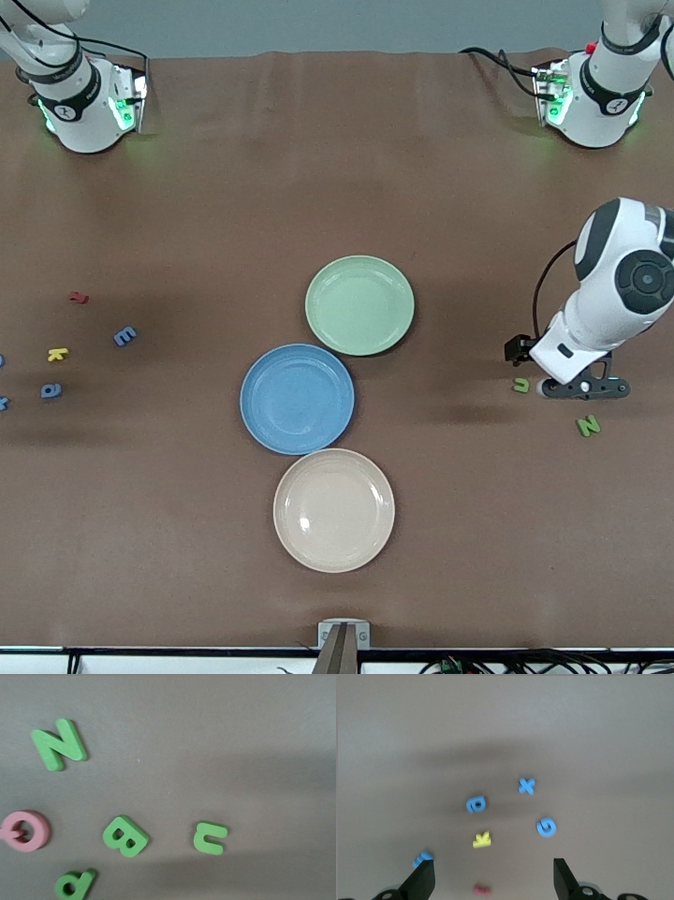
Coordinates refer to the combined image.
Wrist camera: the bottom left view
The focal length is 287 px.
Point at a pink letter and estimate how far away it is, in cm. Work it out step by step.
Location: (23, 830)
Endpoints: (5, 817), (46, 843)
Apparent size = sqrt((46 - 5)**2 + (843 - 817)**2) = 49 px
Actual size ~ 3.5 cm
Distance from the camera = focal length * actual size / apparent size = 287 * 3.5 / 49 = 20.5 cm
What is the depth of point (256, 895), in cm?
24.0
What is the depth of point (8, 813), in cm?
22.4
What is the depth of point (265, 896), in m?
0.241
